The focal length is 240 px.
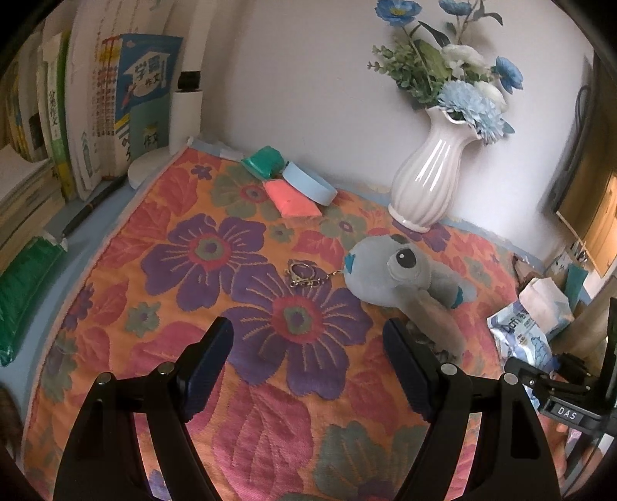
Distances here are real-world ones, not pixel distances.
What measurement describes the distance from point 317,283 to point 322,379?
81 millimetres

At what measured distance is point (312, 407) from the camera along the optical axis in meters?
0.121

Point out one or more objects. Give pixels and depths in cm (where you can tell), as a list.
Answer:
- white bottle (186, 116): 26.0 cm
- tissue pack (544, 305)
- black pen (93, 206)

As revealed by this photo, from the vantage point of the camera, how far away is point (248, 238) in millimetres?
213

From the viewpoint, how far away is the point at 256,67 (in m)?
0.270

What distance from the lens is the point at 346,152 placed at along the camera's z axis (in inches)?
14.35

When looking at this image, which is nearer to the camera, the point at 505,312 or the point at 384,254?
the point at 384,254

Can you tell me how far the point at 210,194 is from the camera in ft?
0.790

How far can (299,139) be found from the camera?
1.159ft

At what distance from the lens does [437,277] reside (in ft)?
0.527

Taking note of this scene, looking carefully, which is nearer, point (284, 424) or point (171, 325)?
point (284, 424)

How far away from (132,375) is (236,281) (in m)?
0.104

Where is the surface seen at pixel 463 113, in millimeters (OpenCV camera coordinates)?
(179, -164, 187)

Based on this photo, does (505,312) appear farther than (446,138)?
No

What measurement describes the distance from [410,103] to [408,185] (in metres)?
0.158

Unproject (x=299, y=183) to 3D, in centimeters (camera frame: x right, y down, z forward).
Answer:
(-0.7, -7.9, 24.4)

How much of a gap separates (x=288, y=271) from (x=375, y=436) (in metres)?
0.141

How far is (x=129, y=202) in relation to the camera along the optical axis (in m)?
0.191
